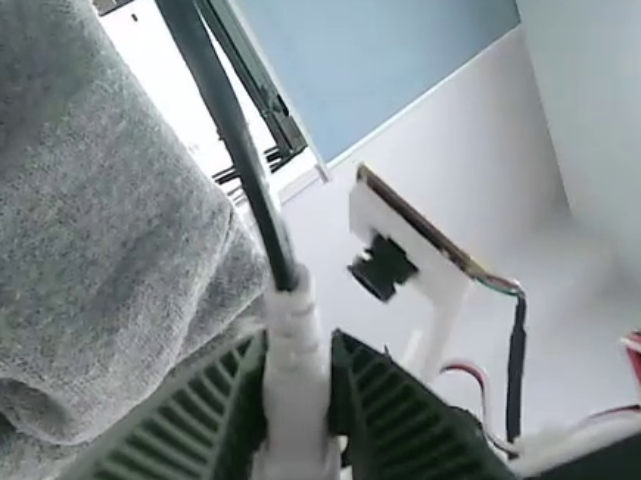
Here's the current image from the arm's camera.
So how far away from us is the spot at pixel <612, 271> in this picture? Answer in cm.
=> 300
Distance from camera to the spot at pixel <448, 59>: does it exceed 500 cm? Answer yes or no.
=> No
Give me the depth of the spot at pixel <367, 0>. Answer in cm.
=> 208
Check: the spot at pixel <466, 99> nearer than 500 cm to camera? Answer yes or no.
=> Yes
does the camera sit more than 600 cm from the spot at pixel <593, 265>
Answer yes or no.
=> No
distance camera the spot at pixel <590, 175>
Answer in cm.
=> 274
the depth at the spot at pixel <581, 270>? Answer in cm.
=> 303
